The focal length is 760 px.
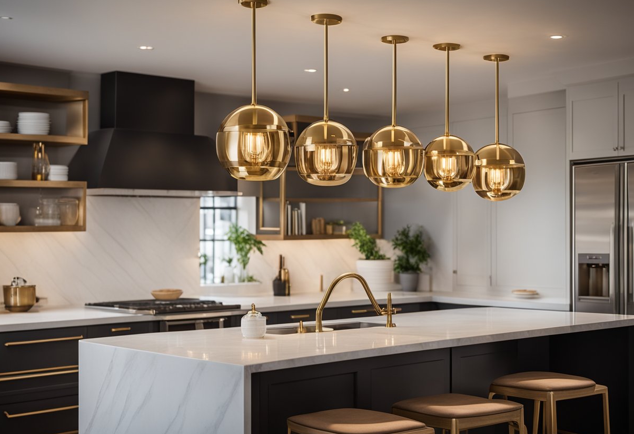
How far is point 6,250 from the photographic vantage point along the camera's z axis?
5.37 m

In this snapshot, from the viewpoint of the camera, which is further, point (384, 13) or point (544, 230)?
point (544, 230)

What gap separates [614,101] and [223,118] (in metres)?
3.12

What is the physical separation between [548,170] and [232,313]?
112 inches

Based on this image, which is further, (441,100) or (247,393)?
(441,100)

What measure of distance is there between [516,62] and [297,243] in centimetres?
277

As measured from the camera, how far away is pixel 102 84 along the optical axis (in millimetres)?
5747

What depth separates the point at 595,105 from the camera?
5.65m

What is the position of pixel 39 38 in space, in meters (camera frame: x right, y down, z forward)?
(-1.69, -1.08, 4.64)

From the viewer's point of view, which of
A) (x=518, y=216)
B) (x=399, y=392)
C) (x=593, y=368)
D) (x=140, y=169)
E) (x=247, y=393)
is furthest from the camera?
(x=518, y=216)

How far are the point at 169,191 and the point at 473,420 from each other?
3.34 meters

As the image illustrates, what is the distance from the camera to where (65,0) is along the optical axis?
384 centimetres

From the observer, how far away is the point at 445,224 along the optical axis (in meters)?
7.31

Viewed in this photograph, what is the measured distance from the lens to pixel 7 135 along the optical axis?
504 centimetres

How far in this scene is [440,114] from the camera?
7.31m

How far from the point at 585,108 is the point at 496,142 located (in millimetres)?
1390

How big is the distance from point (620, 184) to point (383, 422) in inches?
130

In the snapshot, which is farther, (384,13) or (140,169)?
(140,169)

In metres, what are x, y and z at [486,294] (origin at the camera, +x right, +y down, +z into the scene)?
(1.52, 0.70, 6.84)

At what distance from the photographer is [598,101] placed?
18.5ft

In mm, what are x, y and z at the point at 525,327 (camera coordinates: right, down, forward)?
(1100, 583, 4030)

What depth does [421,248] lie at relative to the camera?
735 centimetres

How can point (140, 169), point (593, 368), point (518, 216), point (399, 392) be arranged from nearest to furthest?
point (399, 392) < point (593, 368) < point (140, 169) < point (518, 216)
